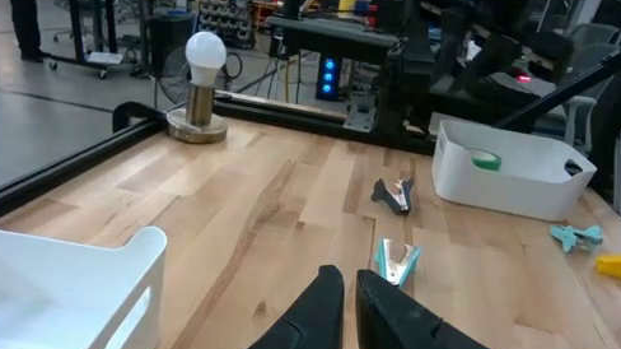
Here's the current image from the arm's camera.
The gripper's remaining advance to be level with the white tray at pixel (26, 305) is 17.7 centimeters.
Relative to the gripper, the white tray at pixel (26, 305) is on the left.
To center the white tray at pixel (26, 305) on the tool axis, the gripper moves 23.3 centimeters to the left and 12.0 centimeters down.
